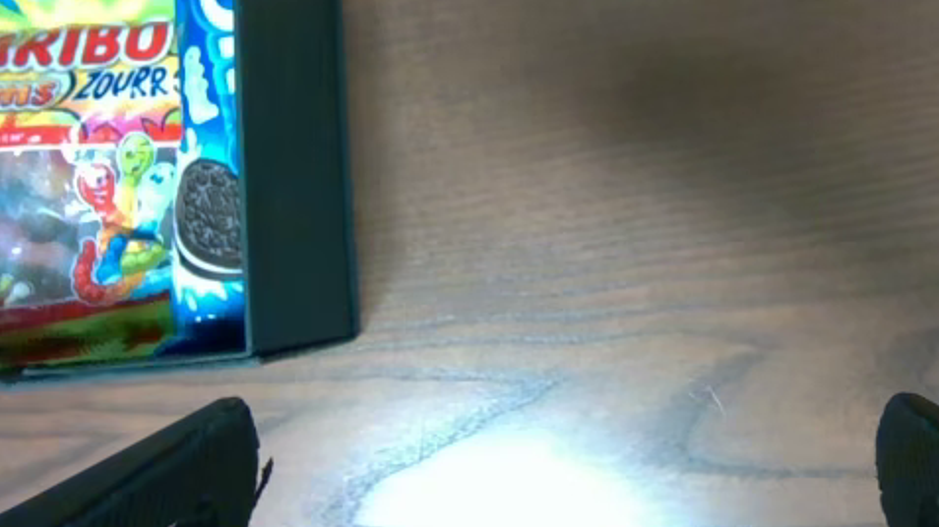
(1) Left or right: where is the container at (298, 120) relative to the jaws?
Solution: Easy: left.
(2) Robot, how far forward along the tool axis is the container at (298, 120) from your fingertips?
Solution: Around 15.8 cm to go.
